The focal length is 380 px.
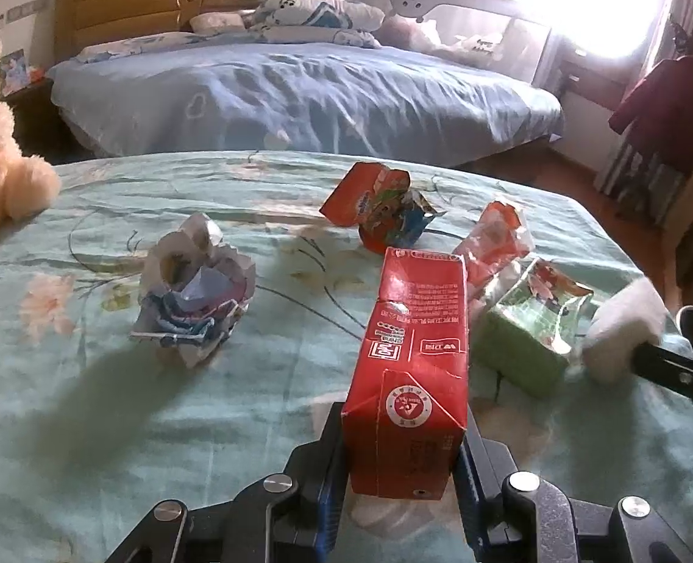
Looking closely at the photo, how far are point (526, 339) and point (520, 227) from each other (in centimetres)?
9.3

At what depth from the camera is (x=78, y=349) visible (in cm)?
17.0

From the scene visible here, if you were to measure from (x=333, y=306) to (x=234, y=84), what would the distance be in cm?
40.7

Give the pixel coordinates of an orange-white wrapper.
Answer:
[495,240]

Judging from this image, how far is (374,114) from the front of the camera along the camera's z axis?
57.8 centimetres

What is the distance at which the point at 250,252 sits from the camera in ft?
0.805

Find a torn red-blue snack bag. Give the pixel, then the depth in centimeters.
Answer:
(382, 204), 25.4 centimeters

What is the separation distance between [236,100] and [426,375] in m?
0.466

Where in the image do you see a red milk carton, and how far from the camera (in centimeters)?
[412,362], 10.0 centimeters

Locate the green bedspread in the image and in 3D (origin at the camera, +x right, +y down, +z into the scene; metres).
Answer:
(89, 448), at (-0.120, 0.070, 0.130)

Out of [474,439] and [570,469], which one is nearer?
[474,439]

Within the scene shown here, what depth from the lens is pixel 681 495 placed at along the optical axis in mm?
120

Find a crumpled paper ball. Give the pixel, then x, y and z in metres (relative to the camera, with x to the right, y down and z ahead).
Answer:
(193,289), at (-0.072, 0.003, 0.168)

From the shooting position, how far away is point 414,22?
71.82 inches

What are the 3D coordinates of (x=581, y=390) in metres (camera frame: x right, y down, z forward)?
(0.133, 0.061, 0.179)

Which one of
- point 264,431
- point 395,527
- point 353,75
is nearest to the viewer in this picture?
point 395,527

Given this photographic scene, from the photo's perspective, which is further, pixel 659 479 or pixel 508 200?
pixel 508 200

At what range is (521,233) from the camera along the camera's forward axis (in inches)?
9.09

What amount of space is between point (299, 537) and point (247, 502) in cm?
1.3

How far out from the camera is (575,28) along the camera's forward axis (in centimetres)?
176.0

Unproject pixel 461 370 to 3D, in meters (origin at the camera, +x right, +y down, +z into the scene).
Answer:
(0.031, 0.024, 0.098)

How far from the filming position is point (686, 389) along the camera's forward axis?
0.116 metres

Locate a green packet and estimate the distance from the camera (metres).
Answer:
[528, 326], 0.171 metres
